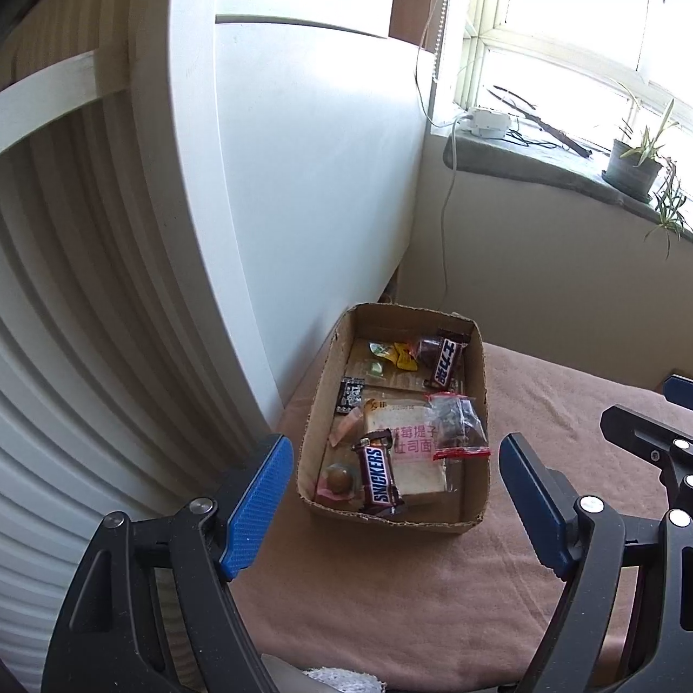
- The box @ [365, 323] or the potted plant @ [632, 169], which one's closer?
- the box
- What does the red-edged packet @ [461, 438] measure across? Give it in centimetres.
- 4.5 cm
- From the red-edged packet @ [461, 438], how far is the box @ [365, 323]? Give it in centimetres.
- 21.4 cm
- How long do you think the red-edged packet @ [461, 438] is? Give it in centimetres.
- 6.5 cm
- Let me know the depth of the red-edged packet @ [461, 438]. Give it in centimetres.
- 30.3 cm
